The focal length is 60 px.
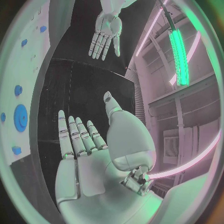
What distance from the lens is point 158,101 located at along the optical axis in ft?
5.067

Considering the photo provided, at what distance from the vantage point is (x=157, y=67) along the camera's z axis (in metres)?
1.993

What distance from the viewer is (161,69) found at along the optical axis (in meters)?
1.912

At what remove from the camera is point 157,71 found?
6.799 ft
